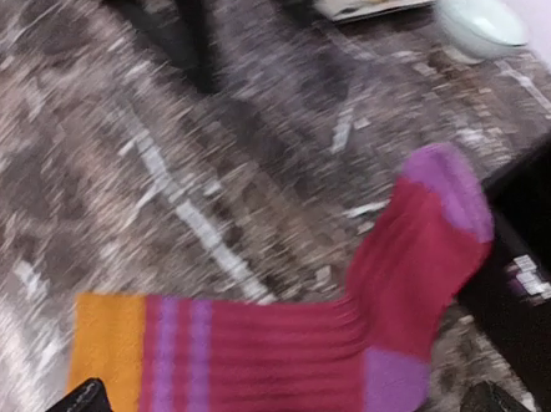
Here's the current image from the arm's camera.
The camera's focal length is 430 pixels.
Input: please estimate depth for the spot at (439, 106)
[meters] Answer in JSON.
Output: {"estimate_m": 0.378}
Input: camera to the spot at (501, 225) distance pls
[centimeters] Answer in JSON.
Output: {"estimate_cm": 22.1}
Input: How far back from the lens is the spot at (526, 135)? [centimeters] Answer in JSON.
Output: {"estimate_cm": 38.5}
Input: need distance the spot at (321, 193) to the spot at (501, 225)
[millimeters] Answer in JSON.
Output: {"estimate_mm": 129}
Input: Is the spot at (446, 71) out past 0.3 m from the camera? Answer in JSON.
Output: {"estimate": true}
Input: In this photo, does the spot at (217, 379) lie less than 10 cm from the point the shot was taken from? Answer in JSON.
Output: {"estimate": false}
